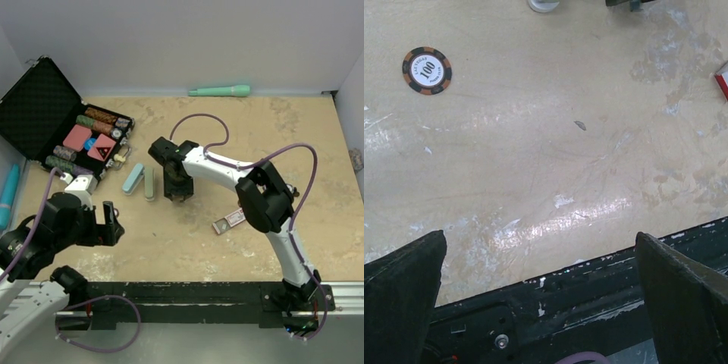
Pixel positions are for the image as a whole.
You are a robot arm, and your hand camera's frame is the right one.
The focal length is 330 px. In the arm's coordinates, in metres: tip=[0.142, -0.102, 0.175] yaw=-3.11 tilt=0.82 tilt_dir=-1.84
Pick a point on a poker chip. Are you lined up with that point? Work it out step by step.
Poker chip: at (428, 70)
Spot straight below the gripper: (492, 198)
Error right in the picture: about -0.055 m
Error up in the picture: about 0.113 m
Picture right, in the arm's axes = (cos(yaw), sin(yaw)) = (cos(-3.11), sin(-3.11)) = (-1.000, -0.032)
Picture up, in the arm's axes = (-sin(yaw), cos(yaw)) = (0.032, -1.000)
Move = error right * picture right + error up * picture up = -0.055 * (-1.000, -0.032) + 0.113 * (0.032, -1.000) = (0.059, -0.111) m
New position = tip + move = (0.142, -0.102) + (0.059, -0.111) = (0.201, -0.213) m
Distance to move = sqrt(0.059^2 + (-0.111)^2) = 0.126 m
Lined up (within 0.02 m)? 0.126 >= 0.02, so no
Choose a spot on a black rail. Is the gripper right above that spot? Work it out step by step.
Black rail: at (717, 259)
Spot straight below the gripper: (492, 198)
Error right in the picture: about 0.272 m
Error up in the picture: about -0.081 m
Picture right, in the arm's axes = (cos(yaw), sin(yaw)) = (cos(-3.11), sin(-3.11)) = (-1.000, -0.032)
Picture up, in the arm's axes = (-sin(yaw), cos(yaw)) = (0.032, -1.000)
Move = error right * picture right + error up * picture up = 0.272 * (-1.000, -0.032) + (-0.081) * (0.032, -1.000) = (-0.275, 0.072) m
New position = tip + move = (0.142, -0.102) + (-0.275, 0.072) = (-0.133, -0.030) m
Distance to move = sqrt((-0.275)^2 + 0.072^2) = 0.284 m
Lined up (within 0.02 m)? 0.284 >= 0.02, so no
